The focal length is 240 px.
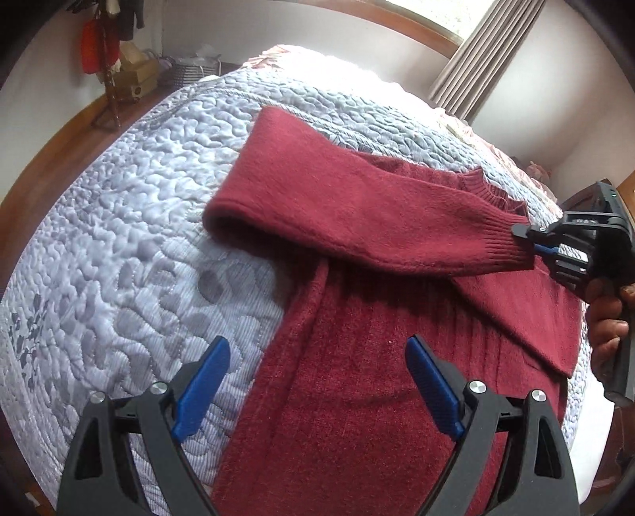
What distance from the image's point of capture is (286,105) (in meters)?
0.283

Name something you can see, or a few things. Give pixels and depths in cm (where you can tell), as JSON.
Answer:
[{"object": "wooden floor", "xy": [59, 158]}, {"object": "sweater", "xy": [357, 397], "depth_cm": 15.5}, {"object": "pale grey quilted bedspread", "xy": [166, 167], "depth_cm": 20.4}]

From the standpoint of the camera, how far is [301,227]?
0.160 meters

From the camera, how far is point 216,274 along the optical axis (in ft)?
0.532

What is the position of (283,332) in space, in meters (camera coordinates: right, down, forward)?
(-0.022, 0.041, 0.157)

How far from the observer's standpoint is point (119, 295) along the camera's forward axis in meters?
0.130

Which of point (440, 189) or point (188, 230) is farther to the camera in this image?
point (440, 189)

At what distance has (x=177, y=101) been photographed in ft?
1.183

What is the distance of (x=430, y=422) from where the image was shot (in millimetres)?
158

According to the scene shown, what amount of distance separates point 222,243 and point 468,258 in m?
0.195

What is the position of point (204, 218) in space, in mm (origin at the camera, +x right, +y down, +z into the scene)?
(-78, -35, 153)

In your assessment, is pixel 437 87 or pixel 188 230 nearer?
pixel 188 230

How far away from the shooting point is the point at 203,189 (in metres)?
0.190

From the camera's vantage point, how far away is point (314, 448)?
0.132 m

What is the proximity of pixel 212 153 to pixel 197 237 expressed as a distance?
0.118m

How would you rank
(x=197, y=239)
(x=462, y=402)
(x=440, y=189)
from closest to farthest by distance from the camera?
(x=462, y=402)
(x=197, y=239)
(x=440, y=189)

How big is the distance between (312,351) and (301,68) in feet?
3.604

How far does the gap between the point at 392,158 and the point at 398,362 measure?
0.791 feet
